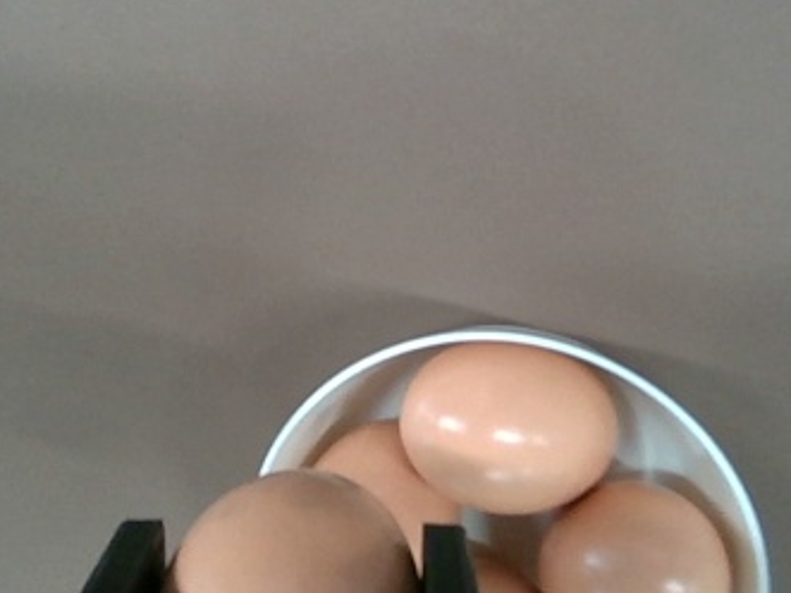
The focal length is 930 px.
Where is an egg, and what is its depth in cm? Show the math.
Location: (507, 426)
Endpoints: (400, 428), (617, 428)
Size in the image = 617 − 400 = 217 px
Real size ≈ 5.1 cm
Distance = focal length × real size ÷ size in the image = 930 × 5.1 ÷ 217 = 21.9 cm
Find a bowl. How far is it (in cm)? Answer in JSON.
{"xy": [663, 448], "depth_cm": 22.9}
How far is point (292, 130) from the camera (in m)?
0.25
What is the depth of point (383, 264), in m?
0.26
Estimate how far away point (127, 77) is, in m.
0.26
